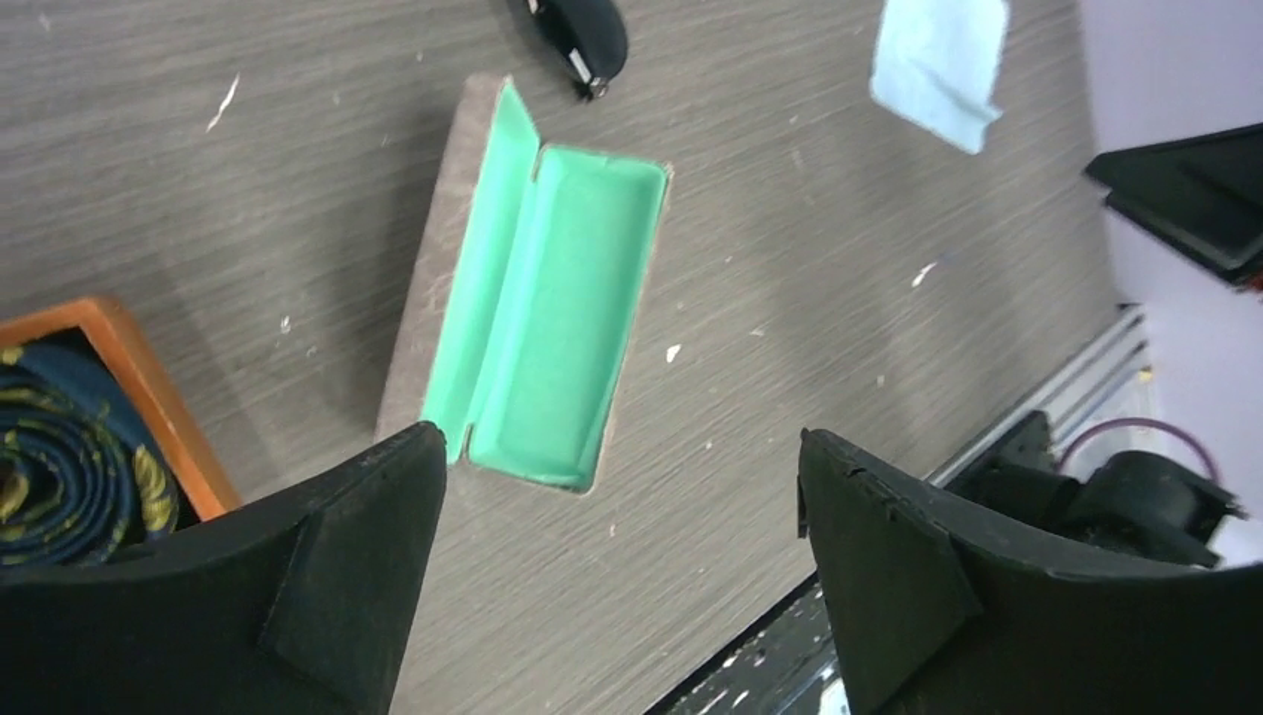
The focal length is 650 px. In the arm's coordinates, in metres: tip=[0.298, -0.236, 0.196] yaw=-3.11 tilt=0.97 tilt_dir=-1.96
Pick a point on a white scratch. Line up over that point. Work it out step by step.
White scratch: pixel (230, 96)
Going straight down, the gripper lands at: (454, 398)
Error right in the picture ~ -0.080 m
Error up in the picture ~ 0.122 m
Picture right, in the arm's axes = (cos(yaw), sin(yaw)) = (cos(-3.11), sin(-3.11)) = (-1.000, -0.032)
Picture up, in the arm's axes = (-sin(yaw), cos(yaw)) = (0.032, -1.000)
Move = error right * picture right + error up * picture up = -0.080 * (-1.000, -0.032) + 0.122 * (0.032, -1.000) = (0.084, -0.119) m
Goal = tip + move = (0.298, -0.236) + (0.084, -0.119) = (0.382, -0.355) m
Length of the move = sqrt(0.084**2 + (-0.119)**2) = 0.146 m
Lined up already (within 0.02 m)? 0.146 >= 0.02, so no
